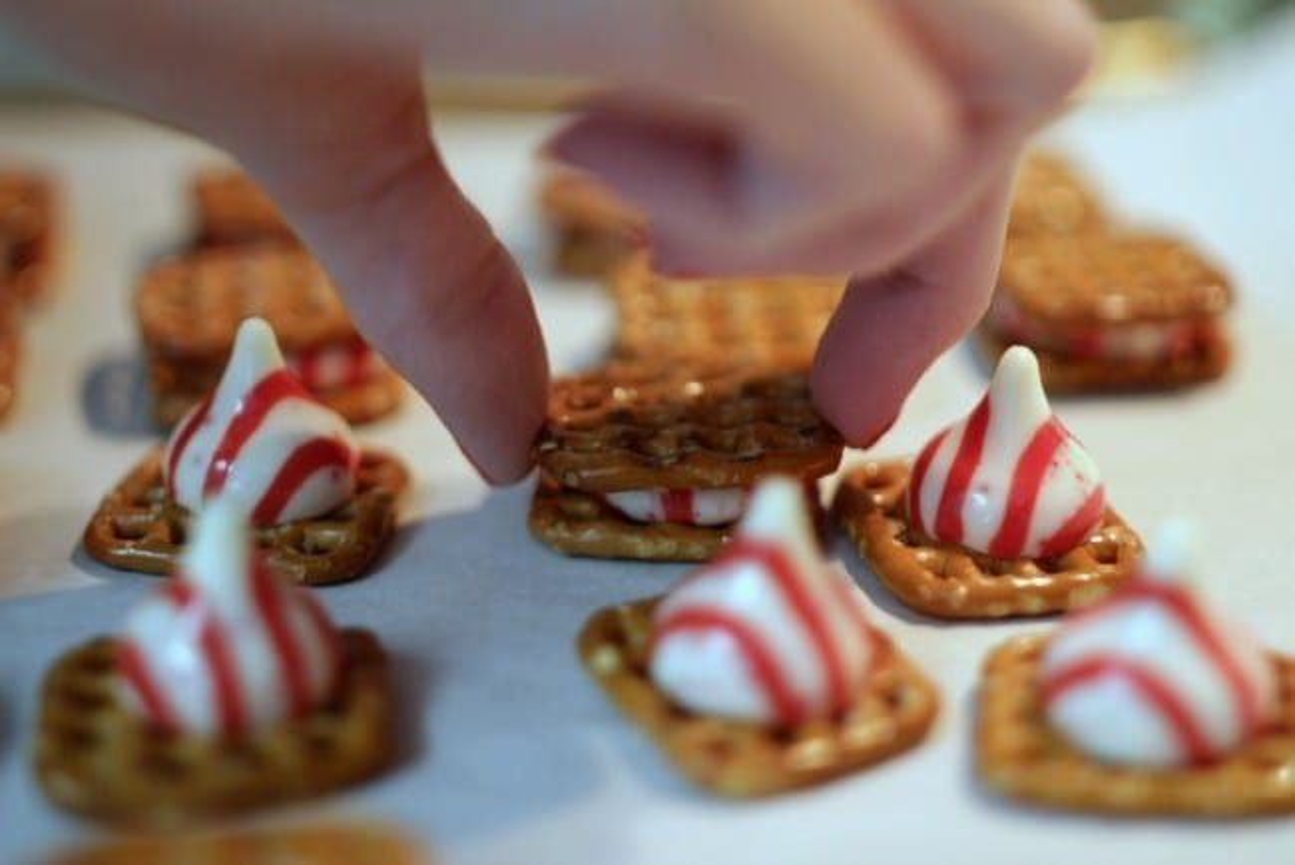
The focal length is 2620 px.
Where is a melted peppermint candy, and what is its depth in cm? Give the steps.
Location: (764, 624)
Opposite edges: (726, 716), (803, 495)
Span in pixels = √((803 − 726)² + (716 − 495)²) = 234 px
True span ≈ 2.1 cm
Distance = focal length × true span / span in pixels = 2620 × 2.1 / 234 = 23.5 cm
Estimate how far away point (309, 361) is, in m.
0.312
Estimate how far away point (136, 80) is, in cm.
22.3
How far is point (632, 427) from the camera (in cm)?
27.6
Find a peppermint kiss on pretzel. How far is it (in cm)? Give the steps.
Location: (212, 694)
Opposite edges: (36, 754), (375, 642)
Span in pixels = √((375 − 36)² + (754 − 642)²) = 357 px
True span ≈ 3.1 cm
Distance = focal length × true span / span in pixels = 2620 × 3.1 / 357 = 22.8 cm
